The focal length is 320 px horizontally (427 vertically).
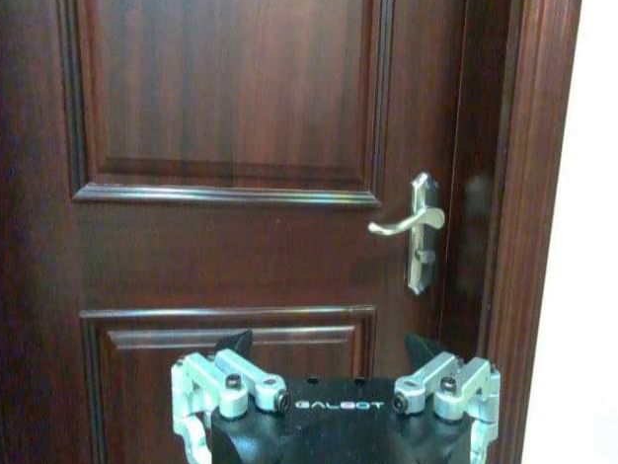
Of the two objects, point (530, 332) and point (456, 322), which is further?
point (456, 322)

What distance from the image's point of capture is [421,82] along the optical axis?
0.497m

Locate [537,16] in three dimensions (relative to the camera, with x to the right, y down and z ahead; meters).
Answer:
(0.285, -0.201, 0.395)

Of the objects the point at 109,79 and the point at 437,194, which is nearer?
the point at 109,79

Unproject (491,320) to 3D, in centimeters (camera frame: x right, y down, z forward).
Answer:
(25.4, 9.2, 44.3)

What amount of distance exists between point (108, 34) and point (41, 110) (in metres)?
0.122

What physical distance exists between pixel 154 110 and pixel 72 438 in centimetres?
41.4

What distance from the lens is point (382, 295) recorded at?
0.534m

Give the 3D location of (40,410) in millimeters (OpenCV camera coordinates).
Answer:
(-417, 208, 502)

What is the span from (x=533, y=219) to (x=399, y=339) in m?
0.244

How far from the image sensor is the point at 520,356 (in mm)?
442

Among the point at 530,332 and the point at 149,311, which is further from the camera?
the point at 149,311

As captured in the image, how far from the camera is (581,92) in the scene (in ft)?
1.432

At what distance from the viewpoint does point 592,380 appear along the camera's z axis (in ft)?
1.625

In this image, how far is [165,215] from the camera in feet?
1.581

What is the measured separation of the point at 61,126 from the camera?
452 mm

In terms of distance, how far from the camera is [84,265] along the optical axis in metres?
0.478

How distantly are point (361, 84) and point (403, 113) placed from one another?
0.074m

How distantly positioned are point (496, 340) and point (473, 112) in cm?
25.0

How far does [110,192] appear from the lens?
1.536ft

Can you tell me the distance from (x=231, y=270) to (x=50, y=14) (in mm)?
351
